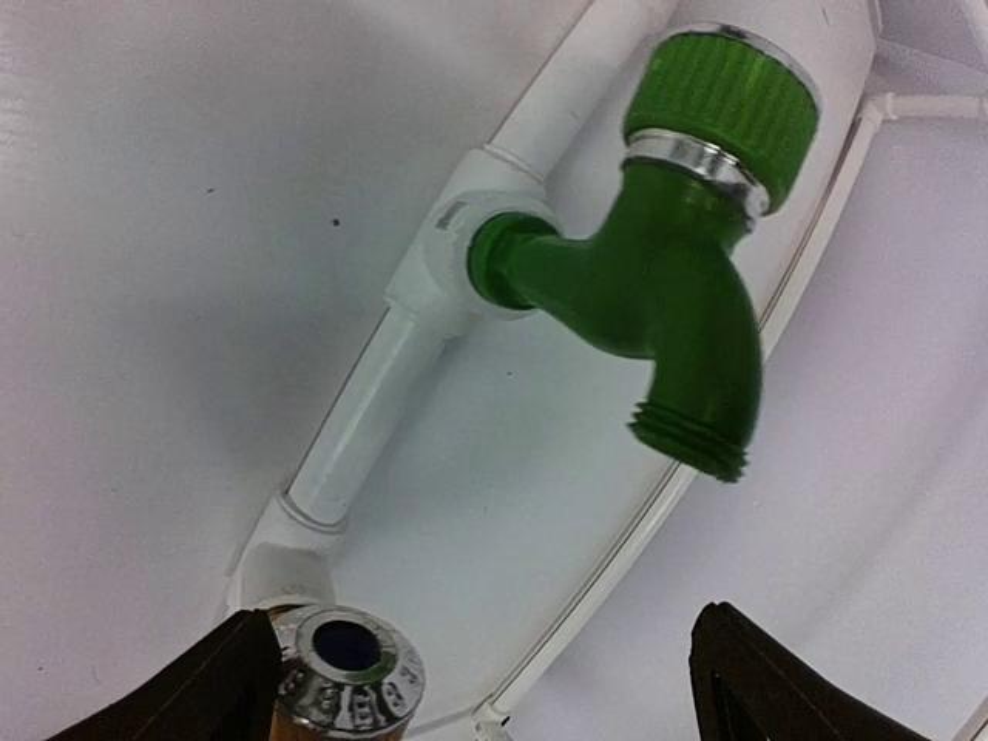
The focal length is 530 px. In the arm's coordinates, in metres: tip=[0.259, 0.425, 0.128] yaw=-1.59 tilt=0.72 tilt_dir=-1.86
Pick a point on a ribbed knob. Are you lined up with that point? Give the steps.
Ribbed knob: pixel (712, 85)
Going straight down, the gripper lands at: (252, 353)
Gap right in the image ≈ 0.059 m
Gap up in the image ≈ 0.090 m
Image right, in the arm's axes = (cos(yaw), sin(yaw)) = (cos(-1.59), sin(-1.59)) = (-0.019, -1.000)
Image up, in the arm's axes = (-sin(yaw), cos(yaw)) = (1.000, -0.019)
Move = gap right * image right + gap up * image up = 0.059 * (-0.019, -1.000) + 0.090 * (1.000, -0.019) = (0.089, -0.061) m
New position = tip + move = (0.259, 0.425) + (0.089, -0.061) = (0.348, 0.364) m
Length of the move = sqrt(0.089^2 + (-0.061)^2) = 0.108 m
Lined up (within 0.02 m)? 0.108 >= 0.02, so no
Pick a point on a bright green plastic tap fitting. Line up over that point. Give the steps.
Bright green plastic tap fitting: pixel (721, 115)
Going straight down, the gripper lands at: (252, 353)
Gap right in the image ≈ 0.058 m
Gap up in the image ≈ 0.085 m
Image right, in the arm's axes = (cos(yaw), sin(yaw)) = (cos(-1.59), sin(-1.59)) = (-0.019, -1.000)
Image up, in the arm's axes = (-sin(yaw), cos(yaw)) = (1.000, -0.019)
Move = gap right * image right + gap up * image up = 0.058 * (-0.019, -1.000) + 0.085 * (1.000, -0.019) = (0.084, -0.060) m
New position = tip + move = (0.259, 0.425) + (0.084, -0.060) = (0.343, 0.365) m
Length of the move = sqrt(0.084^2 + (-0.060)^2) = 0.103 m
Lined up to begin with (within 0.02 m)? 0.103 >= 0.02, so no
